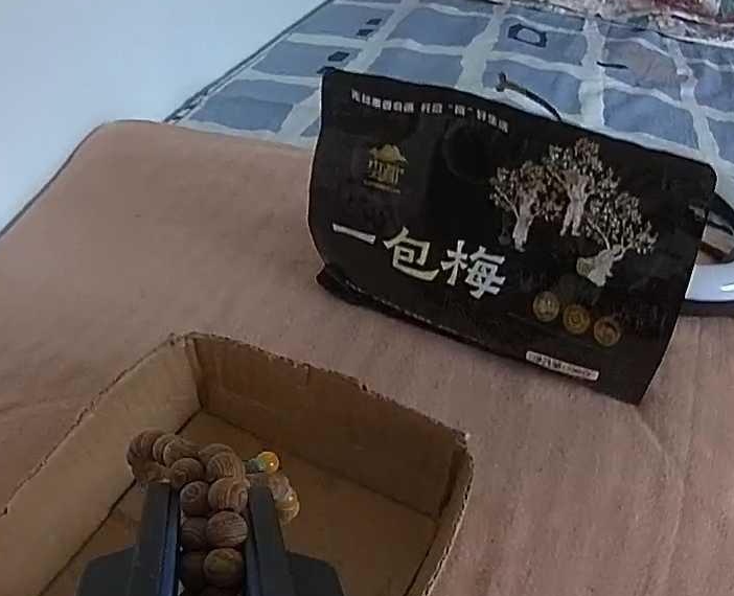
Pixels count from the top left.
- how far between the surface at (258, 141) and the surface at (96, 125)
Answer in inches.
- 6.8 inches.
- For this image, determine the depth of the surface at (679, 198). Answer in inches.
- 12.4 inches.
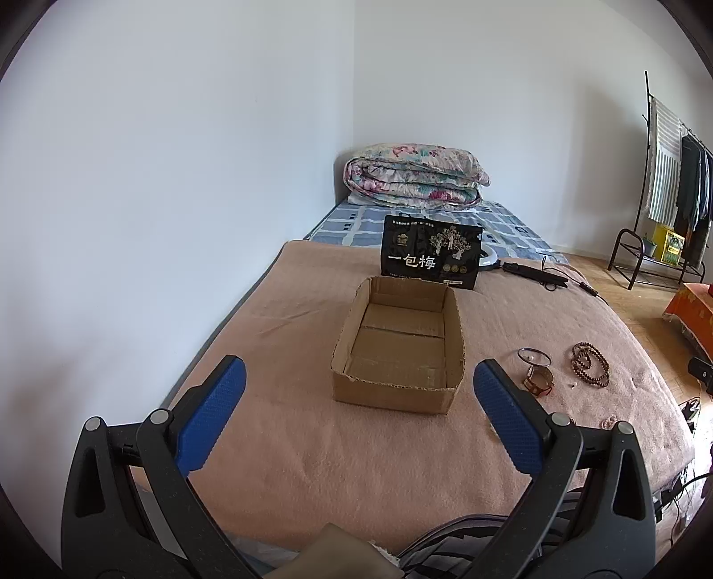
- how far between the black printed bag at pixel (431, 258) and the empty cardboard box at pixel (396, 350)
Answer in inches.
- 10.8 inches.
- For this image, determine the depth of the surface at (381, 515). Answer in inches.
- 8.6 inches.
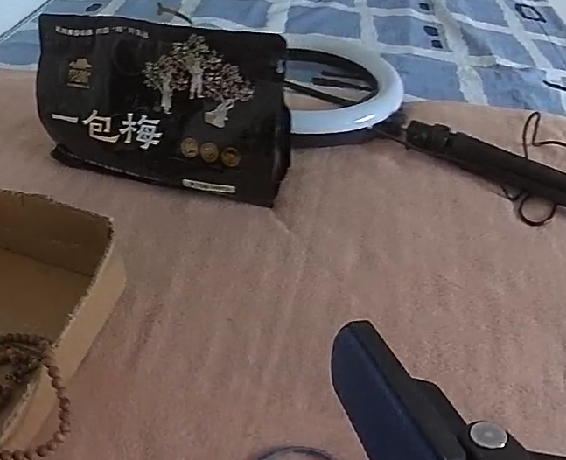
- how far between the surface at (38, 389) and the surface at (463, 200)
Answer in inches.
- 15.8 inches.
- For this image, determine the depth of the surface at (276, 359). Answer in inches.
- 14.5 inches.
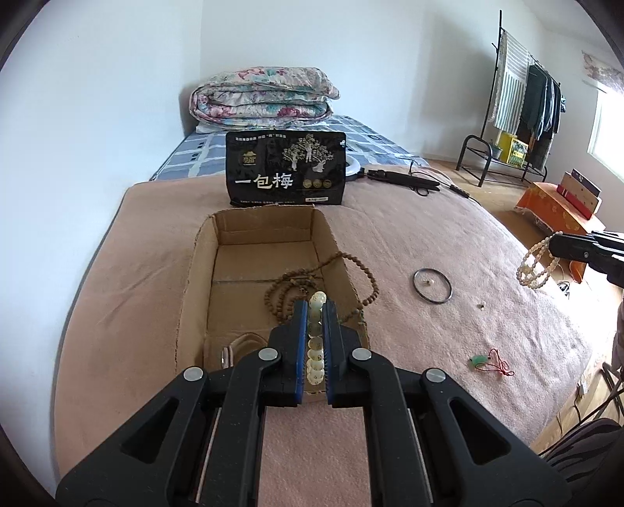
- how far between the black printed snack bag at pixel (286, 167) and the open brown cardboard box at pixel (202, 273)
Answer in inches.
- 10.5 inches.
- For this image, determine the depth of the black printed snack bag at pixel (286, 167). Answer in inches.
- 17.8 inches.
